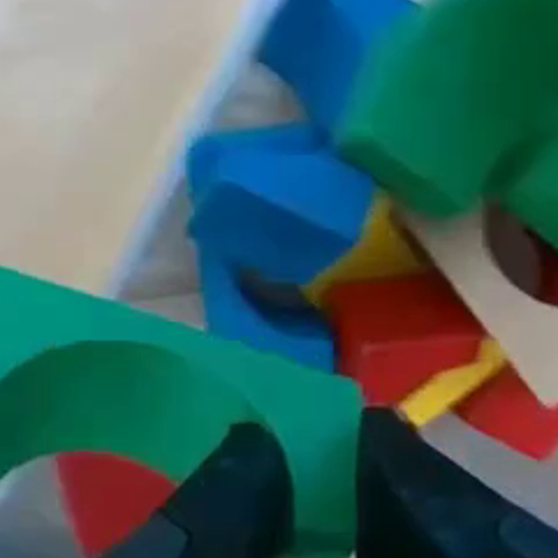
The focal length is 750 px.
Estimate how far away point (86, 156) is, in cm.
20.7
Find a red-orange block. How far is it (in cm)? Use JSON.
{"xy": [406, 327], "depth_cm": 18.3}
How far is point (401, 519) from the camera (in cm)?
7.6
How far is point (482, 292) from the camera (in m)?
0.172
